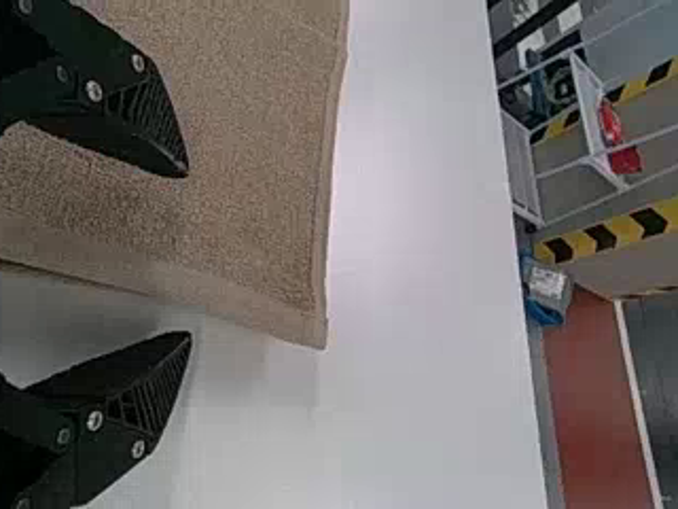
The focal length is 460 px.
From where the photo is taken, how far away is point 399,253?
31.9 cm

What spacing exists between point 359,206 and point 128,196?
0.146 meters

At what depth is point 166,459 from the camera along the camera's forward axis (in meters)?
0.193

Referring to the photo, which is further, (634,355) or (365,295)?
(634,355)

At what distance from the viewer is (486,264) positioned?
0.376m

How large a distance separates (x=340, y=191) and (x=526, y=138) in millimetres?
2235

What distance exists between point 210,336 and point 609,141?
1945mm

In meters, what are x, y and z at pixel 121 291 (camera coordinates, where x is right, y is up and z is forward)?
(-0.095, -0.016, 0.204)

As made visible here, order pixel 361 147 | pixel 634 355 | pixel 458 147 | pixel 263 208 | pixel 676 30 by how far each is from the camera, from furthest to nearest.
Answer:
pixel 634 355
pixel 676 30
pixel 458 147
pixel 361 147
pixel 263 208

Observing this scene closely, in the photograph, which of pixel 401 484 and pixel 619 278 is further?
pixel 619 278

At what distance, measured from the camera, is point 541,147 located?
7.377 ft

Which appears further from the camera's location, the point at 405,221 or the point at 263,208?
the point at 405,221

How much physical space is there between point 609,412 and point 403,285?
242.6 centimetres

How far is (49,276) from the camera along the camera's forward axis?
0.190 metres

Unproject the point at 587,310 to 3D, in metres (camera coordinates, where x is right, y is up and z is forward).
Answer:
(1.329, -0.299, 2.395)

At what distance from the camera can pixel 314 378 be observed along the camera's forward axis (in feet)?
0.815

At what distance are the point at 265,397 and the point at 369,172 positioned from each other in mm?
172

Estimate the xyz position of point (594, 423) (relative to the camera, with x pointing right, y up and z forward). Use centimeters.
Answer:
(119.6, -78.9, 209.6)

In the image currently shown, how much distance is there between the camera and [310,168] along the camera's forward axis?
0.282m

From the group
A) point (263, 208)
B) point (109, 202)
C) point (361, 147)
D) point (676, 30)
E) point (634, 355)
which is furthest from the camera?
point (634, 355)

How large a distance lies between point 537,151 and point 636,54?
577 millimetres

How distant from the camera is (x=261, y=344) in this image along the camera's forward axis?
0.776 ft

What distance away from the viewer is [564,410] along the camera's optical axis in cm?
197.3
